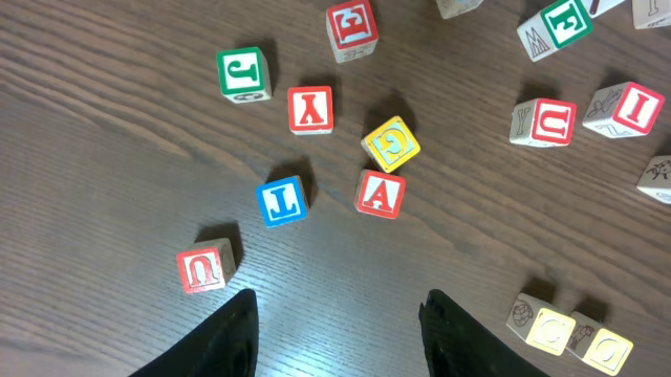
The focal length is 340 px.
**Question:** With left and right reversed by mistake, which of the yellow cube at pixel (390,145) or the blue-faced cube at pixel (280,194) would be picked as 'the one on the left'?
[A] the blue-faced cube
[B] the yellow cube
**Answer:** [B]

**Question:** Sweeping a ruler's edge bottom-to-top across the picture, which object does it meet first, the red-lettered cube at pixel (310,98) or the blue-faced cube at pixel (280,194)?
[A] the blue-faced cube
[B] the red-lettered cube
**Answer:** [A]

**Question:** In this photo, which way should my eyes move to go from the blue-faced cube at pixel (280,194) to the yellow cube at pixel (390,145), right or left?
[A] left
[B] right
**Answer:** [B]

